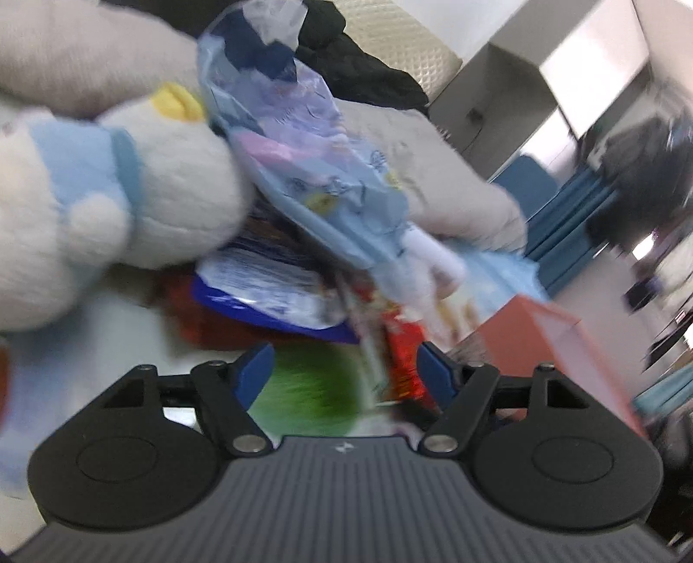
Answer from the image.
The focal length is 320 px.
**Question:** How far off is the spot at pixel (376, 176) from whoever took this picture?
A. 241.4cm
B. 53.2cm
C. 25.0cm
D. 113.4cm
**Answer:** C

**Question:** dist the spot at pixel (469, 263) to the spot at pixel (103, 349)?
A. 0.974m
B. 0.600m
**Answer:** B

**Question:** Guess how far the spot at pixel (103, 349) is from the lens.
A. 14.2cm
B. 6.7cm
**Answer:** A

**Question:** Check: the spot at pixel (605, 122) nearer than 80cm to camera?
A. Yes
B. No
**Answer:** B

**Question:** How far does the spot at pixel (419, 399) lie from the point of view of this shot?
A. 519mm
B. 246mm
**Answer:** B

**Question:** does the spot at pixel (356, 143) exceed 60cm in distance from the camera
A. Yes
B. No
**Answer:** B

